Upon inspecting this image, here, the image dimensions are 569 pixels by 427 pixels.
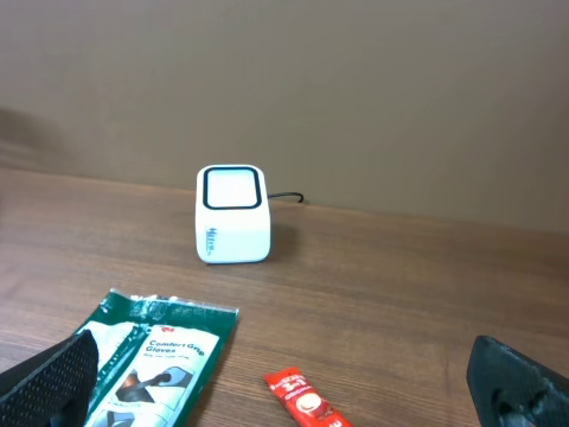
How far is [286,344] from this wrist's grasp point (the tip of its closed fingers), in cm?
27.3

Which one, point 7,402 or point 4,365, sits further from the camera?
point 4,365

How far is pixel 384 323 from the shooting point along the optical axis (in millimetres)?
384

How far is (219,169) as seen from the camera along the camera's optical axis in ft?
1.69

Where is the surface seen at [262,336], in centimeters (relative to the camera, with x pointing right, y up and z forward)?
(-2.1, -11.6, 36.2)

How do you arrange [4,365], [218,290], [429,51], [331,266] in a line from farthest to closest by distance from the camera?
[429,51]
[331,266]
[218,290]
[4,365]

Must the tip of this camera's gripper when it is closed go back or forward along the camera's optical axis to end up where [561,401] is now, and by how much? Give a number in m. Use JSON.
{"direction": "back", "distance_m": 0.031}

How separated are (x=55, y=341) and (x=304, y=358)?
22.4 centimetres

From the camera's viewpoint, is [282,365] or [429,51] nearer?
[282,365]

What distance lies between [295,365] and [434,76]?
1.375 ft

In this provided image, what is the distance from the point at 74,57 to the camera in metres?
0.63

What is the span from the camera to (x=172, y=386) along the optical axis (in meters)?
0.28

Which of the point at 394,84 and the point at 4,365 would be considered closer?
the point at 4,365

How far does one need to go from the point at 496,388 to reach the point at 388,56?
0.52 m

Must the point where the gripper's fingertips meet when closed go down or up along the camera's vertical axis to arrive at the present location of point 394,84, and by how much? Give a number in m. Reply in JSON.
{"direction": "up", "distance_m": 0.215}

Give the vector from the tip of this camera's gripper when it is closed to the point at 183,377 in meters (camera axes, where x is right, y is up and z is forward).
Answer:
(-0.077, -0.091, 0.197)

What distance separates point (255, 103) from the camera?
1.946 ft

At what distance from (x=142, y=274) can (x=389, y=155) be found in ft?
1.26

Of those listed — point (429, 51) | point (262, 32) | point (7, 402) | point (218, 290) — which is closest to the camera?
point (7, 402)

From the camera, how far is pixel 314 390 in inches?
11.72

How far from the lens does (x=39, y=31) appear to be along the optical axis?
24.37 inches

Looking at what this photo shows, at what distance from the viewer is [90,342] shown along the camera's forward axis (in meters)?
0.09

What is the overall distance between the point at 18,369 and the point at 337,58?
1.783ft

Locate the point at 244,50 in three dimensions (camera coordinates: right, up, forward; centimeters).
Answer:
(-5.8, 23.9, 56.2)

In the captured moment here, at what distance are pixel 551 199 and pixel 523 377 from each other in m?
0.60

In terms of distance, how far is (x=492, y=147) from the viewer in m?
0.55

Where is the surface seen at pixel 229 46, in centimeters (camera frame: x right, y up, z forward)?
(-8.1, 24.6, 56.5)
